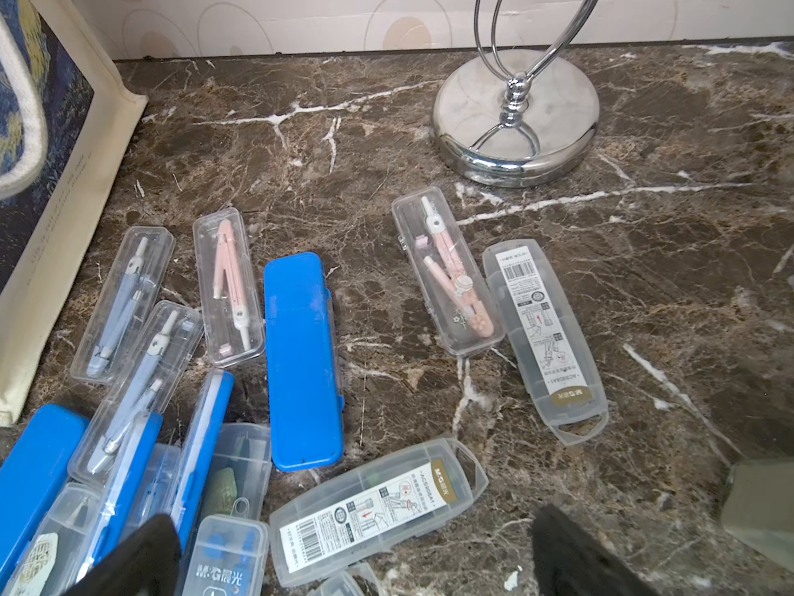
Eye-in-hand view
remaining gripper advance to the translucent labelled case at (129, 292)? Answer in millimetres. 234 mm
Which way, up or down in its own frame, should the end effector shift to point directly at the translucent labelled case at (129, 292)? Down
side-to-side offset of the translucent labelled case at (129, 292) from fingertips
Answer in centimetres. Left: 20 cm
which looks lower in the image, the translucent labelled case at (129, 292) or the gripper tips The gripper tips
